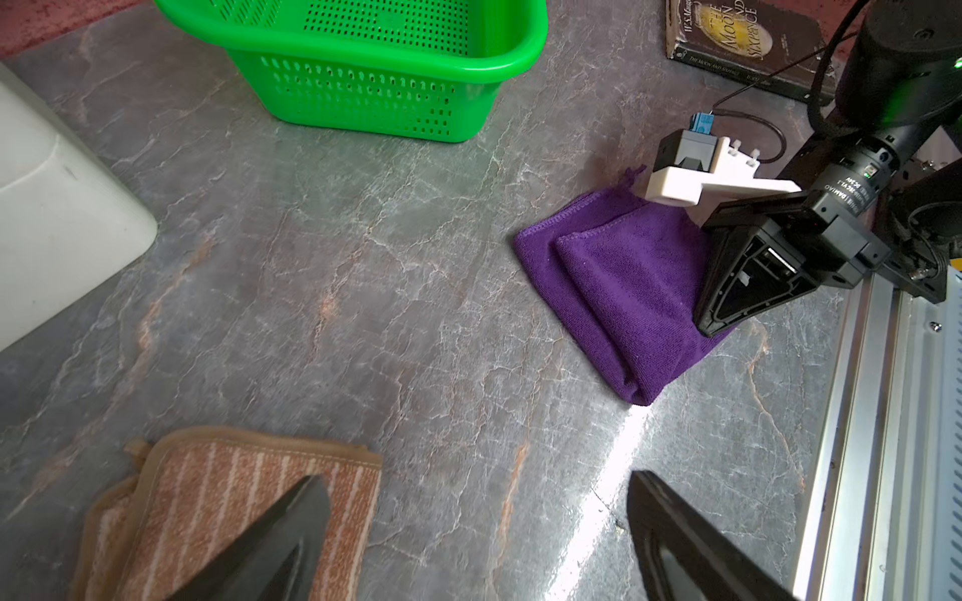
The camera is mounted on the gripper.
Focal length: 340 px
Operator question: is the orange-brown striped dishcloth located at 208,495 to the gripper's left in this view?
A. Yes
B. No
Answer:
A
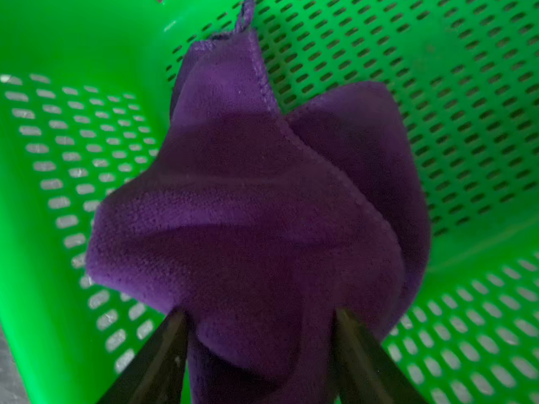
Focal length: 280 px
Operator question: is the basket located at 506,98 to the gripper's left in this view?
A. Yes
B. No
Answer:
B
